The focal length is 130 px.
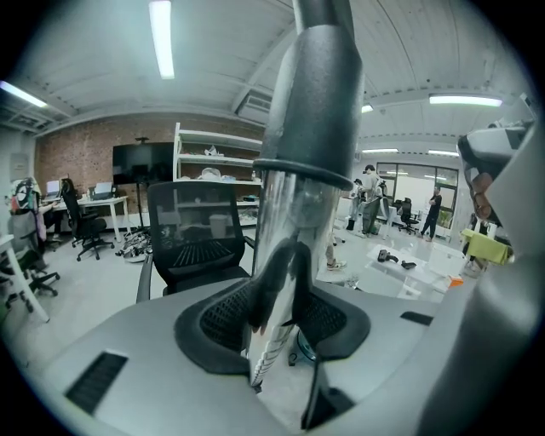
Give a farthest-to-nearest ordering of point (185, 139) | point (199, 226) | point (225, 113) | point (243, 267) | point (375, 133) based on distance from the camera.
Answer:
1. point (375, 133)
2. point (225, 113)
3. point (185, 139)
4. point (243, 267)
5. point (199, 226)

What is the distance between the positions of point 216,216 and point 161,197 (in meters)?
0.32

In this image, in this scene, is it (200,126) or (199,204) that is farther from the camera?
(200,126)

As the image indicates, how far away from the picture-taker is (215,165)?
2.82 meters

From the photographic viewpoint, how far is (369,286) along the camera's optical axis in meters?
1.02

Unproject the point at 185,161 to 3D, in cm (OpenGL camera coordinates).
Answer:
(-185.5, 118.7, -237.8)

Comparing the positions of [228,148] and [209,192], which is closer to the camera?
[209,192]

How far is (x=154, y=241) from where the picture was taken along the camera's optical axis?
1.624 ft

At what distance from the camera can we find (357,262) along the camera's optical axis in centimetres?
179.5

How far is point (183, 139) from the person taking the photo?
2155 millimetres

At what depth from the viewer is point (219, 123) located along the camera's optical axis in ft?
8.65

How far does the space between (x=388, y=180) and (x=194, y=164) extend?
777.6cm

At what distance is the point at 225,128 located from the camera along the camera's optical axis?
2731 mm

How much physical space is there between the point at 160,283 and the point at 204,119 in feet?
10.95

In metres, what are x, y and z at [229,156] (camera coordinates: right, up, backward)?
(-1.018, 1.468, -2.922)

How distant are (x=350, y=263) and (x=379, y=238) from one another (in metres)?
2.06

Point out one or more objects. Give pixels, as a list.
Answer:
- dark nozzle (310, 94)
- shiny metal wand tube (286, 212)

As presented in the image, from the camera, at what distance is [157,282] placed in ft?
3.50
